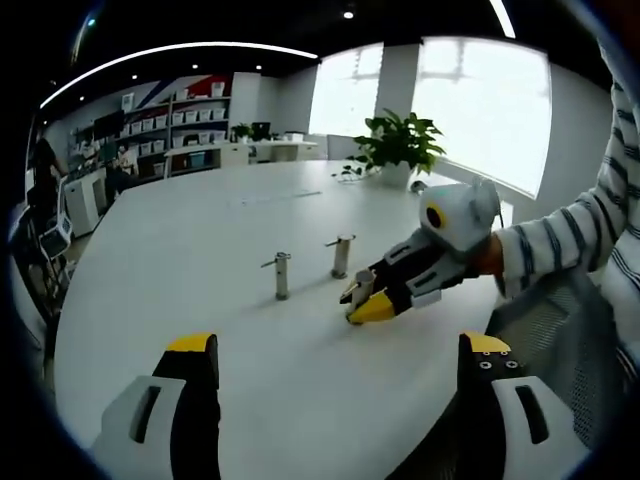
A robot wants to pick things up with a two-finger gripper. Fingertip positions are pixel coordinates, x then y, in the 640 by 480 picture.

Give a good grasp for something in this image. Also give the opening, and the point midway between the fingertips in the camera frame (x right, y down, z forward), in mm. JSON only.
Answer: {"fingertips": [[314, 265], [360, 248]], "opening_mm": 87, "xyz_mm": [7, 17, 300]}

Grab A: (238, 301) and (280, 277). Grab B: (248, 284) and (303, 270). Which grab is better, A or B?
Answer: B

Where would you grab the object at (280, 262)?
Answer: [[271, 269], [290, 285]]

